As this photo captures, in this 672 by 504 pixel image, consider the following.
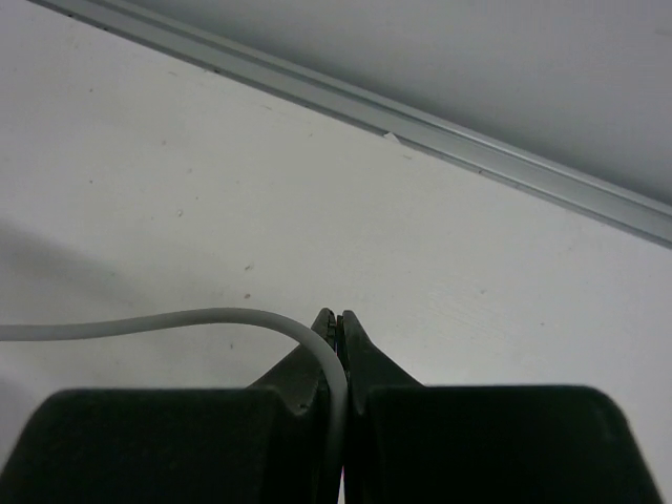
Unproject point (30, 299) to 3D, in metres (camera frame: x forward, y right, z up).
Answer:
(0.374, -0.284, -0.041)

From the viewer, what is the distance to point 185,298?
378 millimetres

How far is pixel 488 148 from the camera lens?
0.450 metres

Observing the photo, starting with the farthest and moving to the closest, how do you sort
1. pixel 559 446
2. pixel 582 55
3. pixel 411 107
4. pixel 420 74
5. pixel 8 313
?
pixel 411 107
pixel 420 74
pixel 8 313
pixel 582 55
pixel 559 446

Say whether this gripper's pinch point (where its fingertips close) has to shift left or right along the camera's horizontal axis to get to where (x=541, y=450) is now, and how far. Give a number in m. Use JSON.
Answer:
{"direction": "right", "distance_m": 0.017}

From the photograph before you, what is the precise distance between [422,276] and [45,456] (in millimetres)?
373

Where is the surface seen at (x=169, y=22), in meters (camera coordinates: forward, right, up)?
(0.488, -0.205, 0.277)

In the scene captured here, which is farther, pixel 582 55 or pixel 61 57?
pixel 61 57

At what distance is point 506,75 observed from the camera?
0.392 metres

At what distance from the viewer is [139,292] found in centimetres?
37.9

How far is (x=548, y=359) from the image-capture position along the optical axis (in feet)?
1.219

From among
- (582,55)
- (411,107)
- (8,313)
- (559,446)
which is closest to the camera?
(559,446)

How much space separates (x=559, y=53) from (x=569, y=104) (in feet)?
0.194

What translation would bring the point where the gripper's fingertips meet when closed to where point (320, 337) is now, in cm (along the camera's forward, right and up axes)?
(-3.7, -0.4, 0.1)

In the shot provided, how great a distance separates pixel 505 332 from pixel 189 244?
307 millimetres

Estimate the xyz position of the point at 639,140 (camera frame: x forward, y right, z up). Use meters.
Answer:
(0.395, 0.289, 0.111)

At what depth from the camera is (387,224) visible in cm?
40.4

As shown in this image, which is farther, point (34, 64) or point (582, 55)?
point (34, 64)

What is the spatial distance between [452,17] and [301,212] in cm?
22.2

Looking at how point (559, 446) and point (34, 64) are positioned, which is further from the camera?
point (34, 64)

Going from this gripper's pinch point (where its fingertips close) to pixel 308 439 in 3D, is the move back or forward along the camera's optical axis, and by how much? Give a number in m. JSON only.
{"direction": "back", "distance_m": 0.102}

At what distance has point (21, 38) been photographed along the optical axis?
452mm

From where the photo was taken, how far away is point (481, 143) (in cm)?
45.2

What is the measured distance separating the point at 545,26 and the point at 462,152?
13.8 cm

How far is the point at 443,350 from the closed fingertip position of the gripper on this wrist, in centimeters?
25.0

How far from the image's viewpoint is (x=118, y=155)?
41.6 cm

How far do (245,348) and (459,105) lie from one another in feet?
1.110
